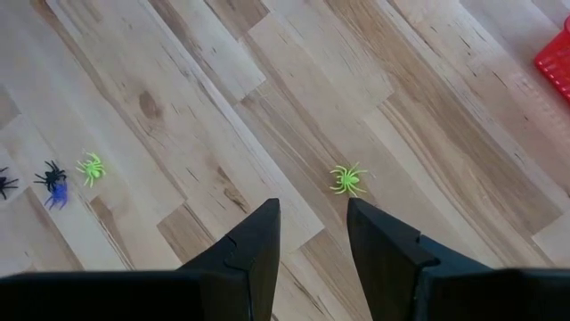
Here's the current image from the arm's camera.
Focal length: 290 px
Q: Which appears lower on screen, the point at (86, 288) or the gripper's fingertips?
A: The point at (86, 288)
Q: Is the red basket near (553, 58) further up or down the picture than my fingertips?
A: Up
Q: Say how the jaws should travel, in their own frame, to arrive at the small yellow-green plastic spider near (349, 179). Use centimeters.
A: right by 4.4, down by 5.3, forward by 14.7
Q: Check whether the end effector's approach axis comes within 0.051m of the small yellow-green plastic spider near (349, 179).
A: Nope
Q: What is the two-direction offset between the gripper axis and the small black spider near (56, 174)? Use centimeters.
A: left by 25.6, down by 6.3
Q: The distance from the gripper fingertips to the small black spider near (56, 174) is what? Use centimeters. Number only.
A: 31.9
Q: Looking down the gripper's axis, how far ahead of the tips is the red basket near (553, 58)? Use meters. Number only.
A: 0.153
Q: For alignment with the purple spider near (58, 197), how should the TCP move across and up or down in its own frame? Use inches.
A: left by 9.9, down by 3.3
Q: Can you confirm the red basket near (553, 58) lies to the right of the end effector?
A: Yep
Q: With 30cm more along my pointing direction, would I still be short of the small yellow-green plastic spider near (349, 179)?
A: Nope
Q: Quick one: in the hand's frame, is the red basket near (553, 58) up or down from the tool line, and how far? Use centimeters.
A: up by 5.2
